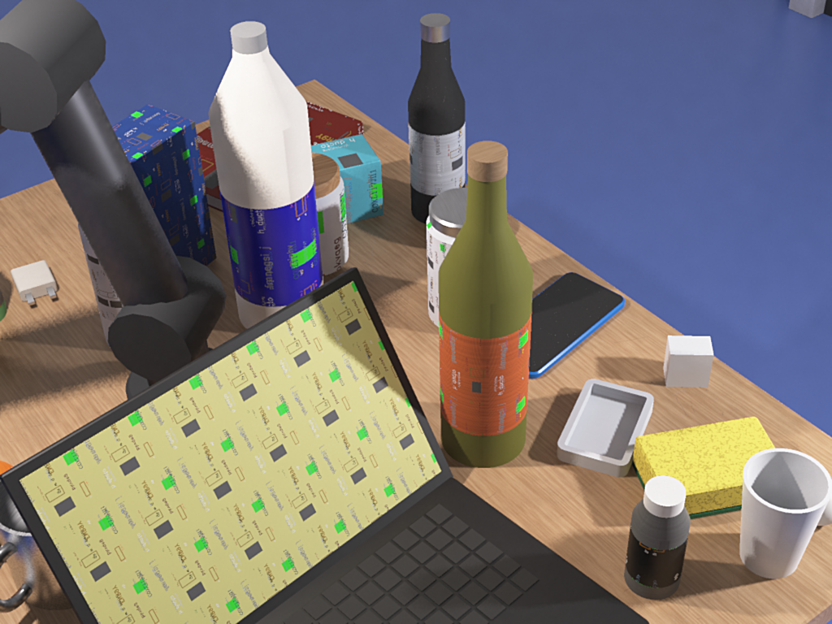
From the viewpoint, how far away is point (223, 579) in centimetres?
93.1

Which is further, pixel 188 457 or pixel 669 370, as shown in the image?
pixel 669 370

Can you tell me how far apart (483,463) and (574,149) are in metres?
2.169

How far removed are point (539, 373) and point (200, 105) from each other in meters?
2.394

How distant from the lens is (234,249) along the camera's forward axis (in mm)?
1169

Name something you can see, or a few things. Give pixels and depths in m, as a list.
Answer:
- tray [604,427]: 1.109 m

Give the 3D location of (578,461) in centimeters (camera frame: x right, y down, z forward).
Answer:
(14.1, 13.1, 107.5)

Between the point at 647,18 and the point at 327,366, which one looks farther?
the point at 647,18

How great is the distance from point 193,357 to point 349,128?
513 millimetres

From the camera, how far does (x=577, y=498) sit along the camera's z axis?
1.050 meters

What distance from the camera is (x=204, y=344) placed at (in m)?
1.093

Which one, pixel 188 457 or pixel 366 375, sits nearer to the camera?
pixel 188 457

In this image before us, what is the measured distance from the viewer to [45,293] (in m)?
1.278

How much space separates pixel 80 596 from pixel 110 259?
0.282 meters

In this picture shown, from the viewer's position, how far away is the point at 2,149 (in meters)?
3.216

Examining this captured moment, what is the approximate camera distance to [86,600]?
2.858 feet

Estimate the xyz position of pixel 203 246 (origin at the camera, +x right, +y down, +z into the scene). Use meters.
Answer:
(-0.223, -0.069, 1.294)

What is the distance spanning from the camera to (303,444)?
976 mm
